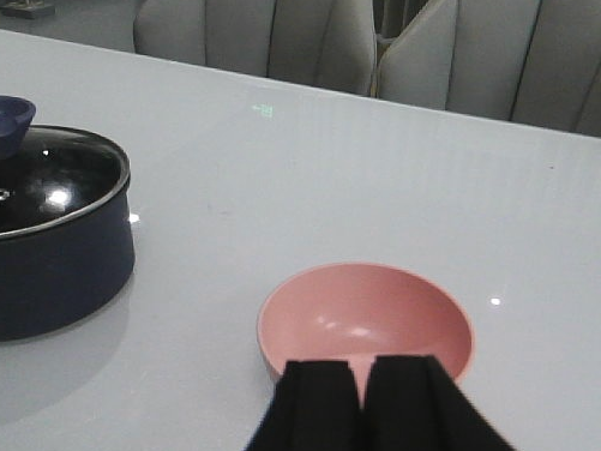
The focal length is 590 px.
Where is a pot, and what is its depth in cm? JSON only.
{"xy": [52, 256], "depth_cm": 38.9}
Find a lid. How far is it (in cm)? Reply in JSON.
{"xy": [65, 172], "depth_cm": 43.1}
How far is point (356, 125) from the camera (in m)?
0.80
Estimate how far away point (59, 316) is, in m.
0.42
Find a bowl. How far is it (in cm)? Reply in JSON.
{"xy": [349, 312], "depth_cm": 42.7}
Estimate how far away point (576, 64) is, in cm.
103.2
